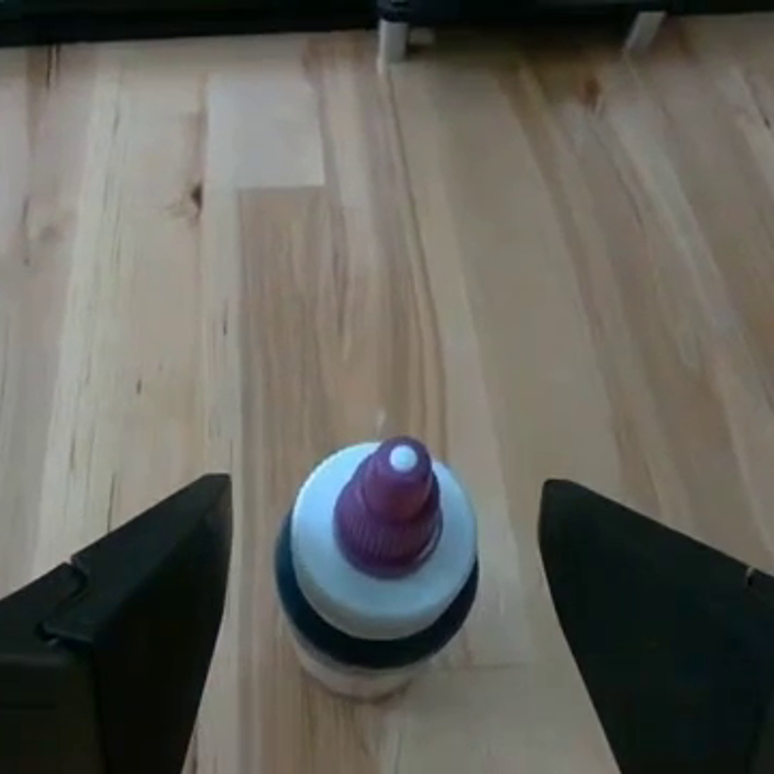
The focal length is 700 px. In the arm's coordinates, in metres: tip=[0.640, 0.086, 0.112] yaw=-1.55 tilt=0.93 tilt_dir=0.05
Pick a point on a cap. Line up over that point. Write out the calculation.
Cap: at (390, 495)
Going straight down, the gripper lands at: (401, 514)
Error right in the picture ≈ -0.003 m
Error up in the picture ≈ -0.007 m (measured in the arm's xy plane; from this camera angle, the point appears above the landing spot)
Picture right, in the arm's axes = (cos(yaw), sin(yaw)) = (cos(-1.55), sin(-1.55)) = (0.021, -1.000)
Picture up, in the arm's axes = (-sin(yaw), cos(yaw)) = (1.000, 0.021)
Move = error right × picture right + error up × picture up = -0.003 × (0.021, -1.000) + (-0.007) × (1.000, 0.021) = (-0.007, 0.003) m
Target = tip + move = (0.640, 0.086) + (-0.007, 0.003) = (0.633, 0.089) m
Distance to move = √((-0.007)² + 0.003²) = 0.008 m
Lined up before moving (within 0.02 m)? 0.008 < 0.02, so yes
